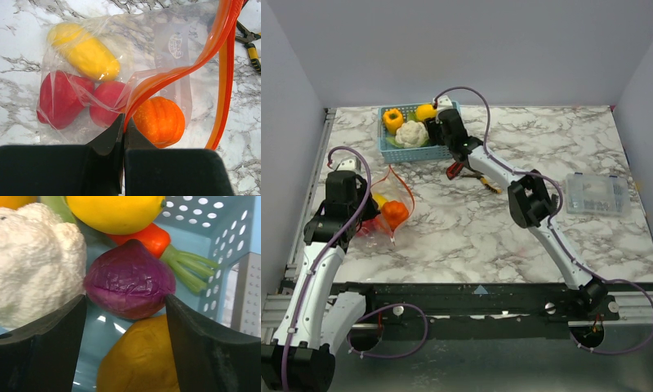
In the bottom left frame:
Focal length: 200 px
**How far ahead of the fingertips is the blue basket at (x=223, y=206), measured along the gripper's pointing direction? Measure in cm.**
approx. 8.3 cm

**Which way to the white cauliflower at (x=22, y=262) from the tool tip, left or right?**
left

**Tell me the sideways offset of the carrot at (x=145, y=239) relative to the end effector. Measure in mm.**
right: 17 mm

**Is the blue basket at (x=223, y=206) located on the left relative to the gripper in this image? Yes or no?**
no

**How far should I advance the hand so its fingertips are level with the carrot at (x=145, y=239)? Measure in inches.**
approx. 2.5 in

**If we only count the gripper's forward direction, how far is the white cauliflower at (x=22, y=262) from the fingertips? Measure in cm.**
approx. 1.3 cm

